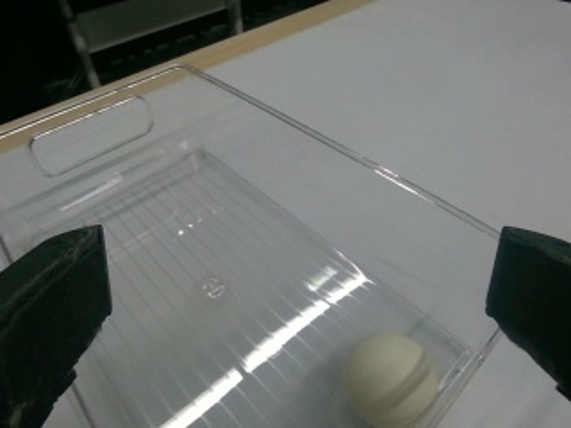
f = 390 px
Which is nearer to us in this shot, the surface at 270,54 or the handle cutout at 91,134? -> The handle cutout at 91,134
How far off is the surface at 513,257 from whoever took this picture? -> Approximately 8 cm
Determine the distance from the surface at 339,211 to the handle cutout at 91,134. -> Approximately 24 cm
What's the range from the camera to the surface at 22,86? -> Approximately 121 cm
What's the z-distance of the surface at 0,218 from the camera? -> Approximately 28 cm
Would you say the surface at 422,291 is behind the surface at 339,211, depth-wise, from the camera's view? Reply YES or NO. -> NO
